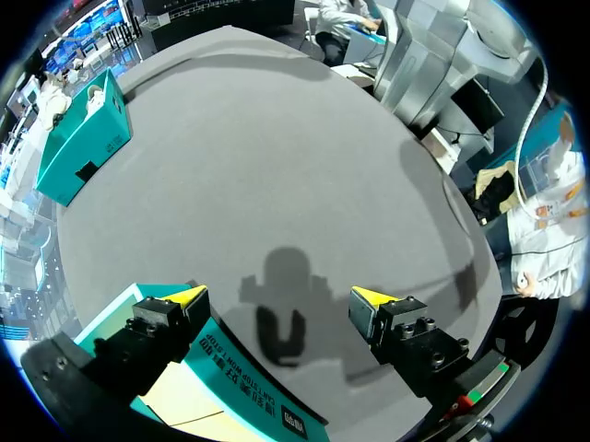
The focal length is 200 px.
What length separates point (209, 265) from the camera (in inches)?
11.21

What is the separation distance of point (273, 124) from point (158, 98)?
383 mm

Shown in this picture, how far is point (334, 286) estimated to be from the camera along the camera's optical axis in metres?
0.290

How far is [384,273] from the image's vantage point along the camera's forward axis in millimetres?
301

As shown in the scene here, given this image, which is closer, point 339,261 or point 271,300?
point 271,300

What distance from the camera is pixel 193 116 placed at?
0.373m

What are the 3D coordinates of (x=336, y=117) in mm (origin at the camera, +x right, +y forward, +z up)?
(111, 397, 236)

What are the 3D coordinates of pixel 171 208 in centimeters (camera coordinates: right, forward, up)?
(-20.8, 30.6, 1.9)

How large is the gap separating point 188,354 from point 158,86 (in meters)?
0.706

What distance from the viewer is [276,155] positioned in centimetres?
35.3

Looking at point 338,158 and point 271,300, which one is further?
point 338,158

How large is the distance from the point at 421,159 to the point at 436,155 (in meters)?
0.511

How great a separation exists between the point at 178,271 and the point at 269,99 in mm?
412

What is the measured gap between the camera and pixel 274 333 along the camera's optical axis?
0.857 ft

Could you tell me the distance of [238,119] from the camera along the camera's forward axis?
37.5 centimetres

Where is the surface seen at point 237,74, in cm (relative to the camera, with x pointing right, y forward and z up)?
(-14.5, 43.2, 41.7)

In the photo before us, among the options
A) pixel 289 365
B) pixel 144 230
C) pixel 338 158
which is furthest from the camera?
pixel 338 158

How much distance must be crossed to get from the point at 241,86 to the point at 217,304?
50.1cm

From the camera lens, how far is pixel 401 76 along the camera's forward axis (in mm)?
505

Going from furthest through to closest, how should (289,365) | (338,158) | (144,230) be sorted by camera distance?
(338,158) → (144,230) → (289,365)

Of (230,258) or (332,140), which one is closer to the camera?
(230,258)

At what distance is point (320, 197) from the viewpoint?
33.3cm

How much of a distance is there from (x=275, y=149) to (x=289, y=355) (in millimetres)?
364
